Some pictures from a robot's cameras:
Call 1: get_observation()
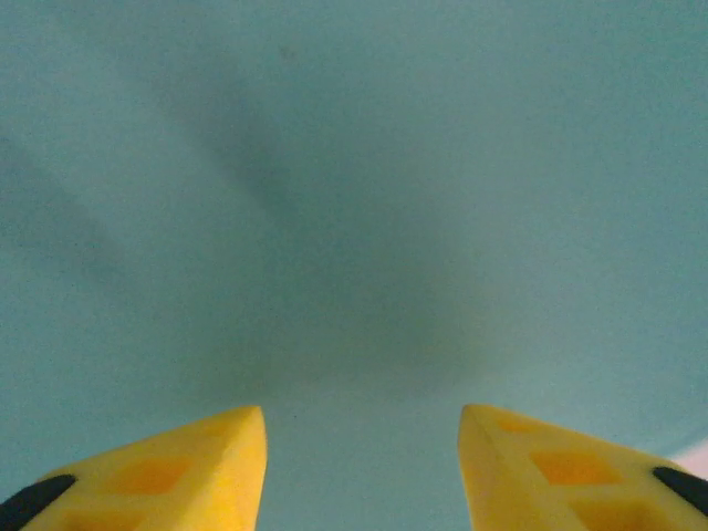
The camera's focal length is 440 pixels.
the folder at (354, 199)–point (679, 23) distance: 8 cm.
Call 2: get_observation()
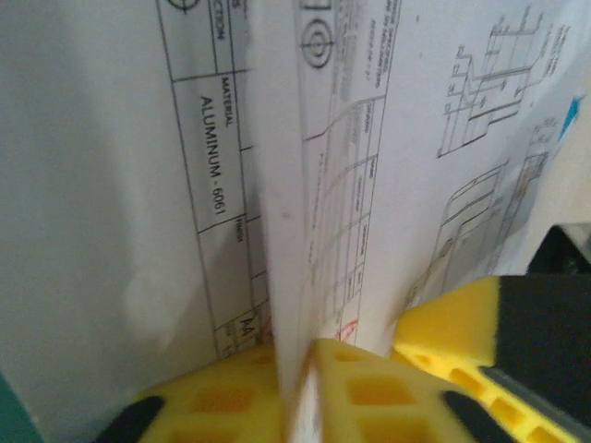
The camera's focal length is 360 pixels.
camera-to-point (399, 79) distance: 8 cm.
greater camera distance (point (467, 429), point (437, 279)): Point (437, 279).
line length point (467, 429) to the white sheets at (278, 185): 5 cm.
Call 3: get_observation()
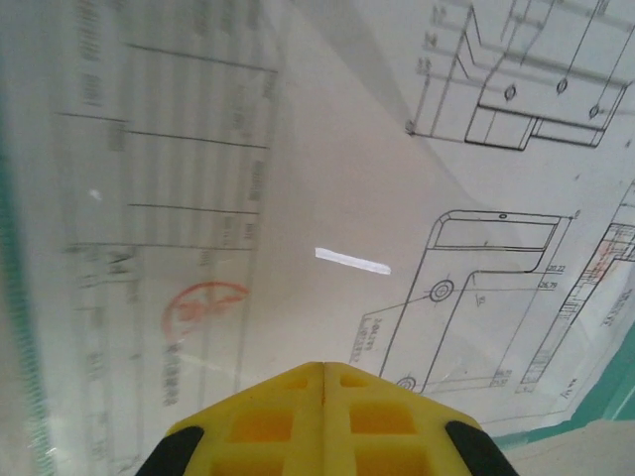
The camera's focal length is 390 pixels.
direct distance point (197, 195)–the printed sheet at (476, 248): 8 cm.
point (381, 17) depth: 8 cm.
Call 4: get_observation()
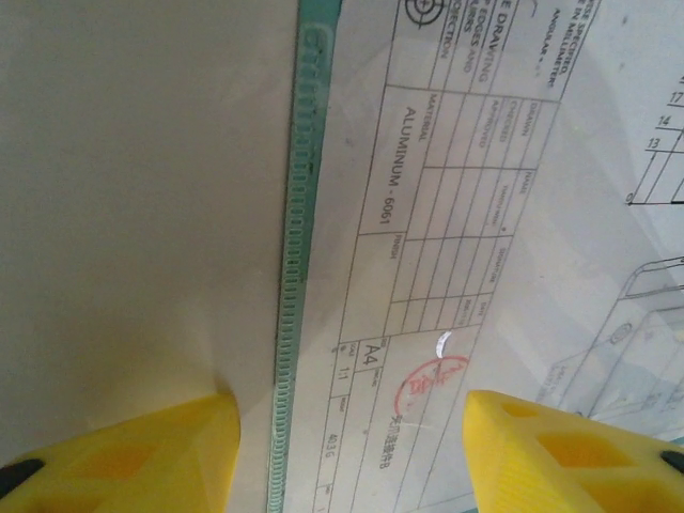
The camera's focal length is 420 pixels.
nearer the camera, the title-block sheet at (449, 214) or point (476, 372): The title-block sheet at (449, 214).
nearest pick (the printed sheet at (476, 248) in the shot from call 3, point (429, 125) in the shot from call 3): Point (429, 125) in the shot from call 3.
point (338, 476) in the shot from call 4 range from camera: 12 cm.
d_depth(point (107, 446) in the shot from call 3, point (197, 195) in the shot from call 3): 3 cm.
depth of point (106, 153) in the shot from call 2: 5 cm.
